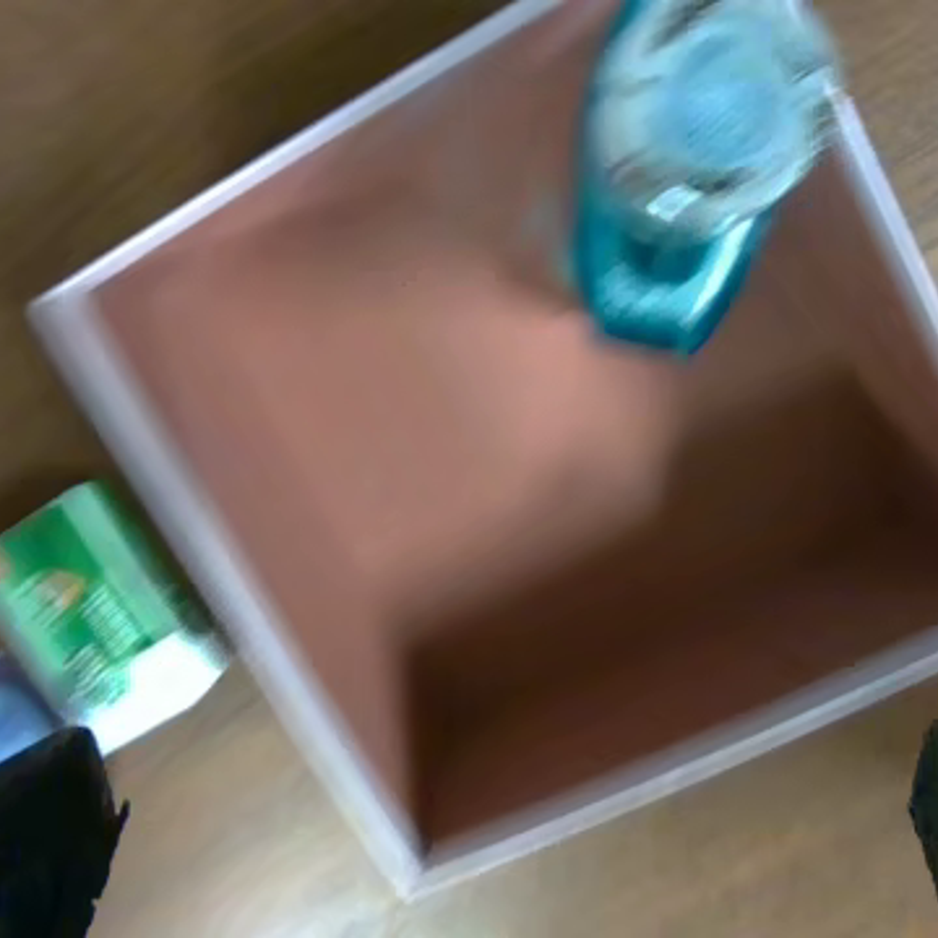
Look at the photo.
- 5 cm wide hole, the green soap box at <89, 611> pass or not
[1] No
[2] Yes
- 1
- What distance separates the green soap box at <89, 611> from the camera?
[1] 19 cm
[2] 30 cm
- 2
